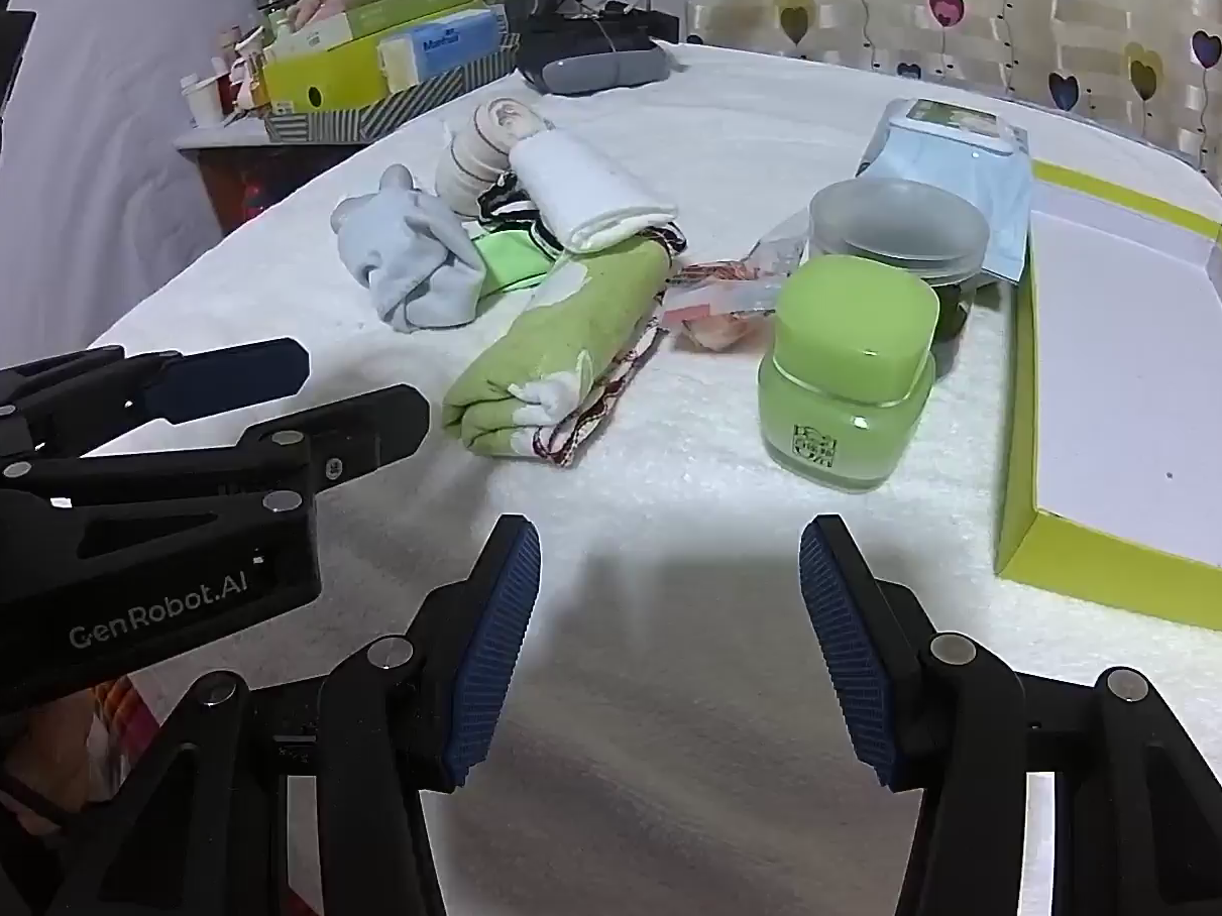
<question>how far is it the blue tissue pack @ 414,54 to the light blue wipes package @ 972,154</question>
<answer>564 millimeters</answer>
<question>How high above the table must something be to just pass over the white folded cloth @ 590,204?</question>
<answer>57 millimeters</answer>
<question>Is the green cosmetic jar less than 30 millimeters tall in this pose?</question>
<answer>No</answer>
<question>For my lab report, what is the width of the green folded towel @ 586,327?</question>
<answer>45 millimeters</answer>
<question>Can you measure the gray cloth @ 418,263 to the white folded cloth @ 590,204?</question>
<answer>82 millimeters</answer>
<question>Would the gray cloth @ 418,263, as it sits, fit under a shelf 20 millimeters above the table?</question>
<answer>No</answer>
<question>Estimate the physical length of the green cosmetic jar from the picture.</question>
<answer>71 millimeters</answer>
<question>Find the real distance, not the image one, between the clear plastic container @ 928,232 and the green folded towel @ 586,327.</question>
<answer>127 millimeters</answer>
